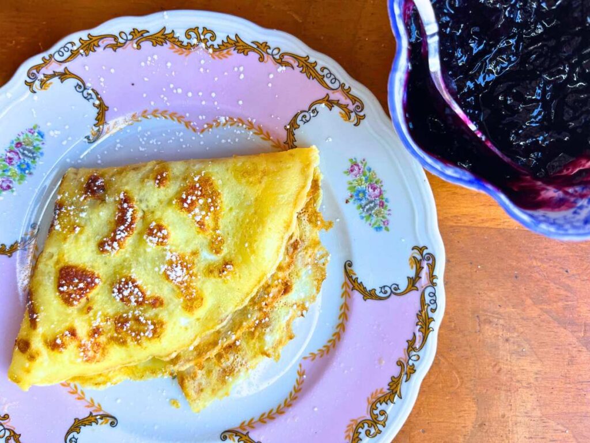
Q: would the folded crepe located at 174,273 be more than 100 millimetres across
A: Yep
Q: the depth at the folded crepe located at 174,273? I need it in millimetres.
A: 328
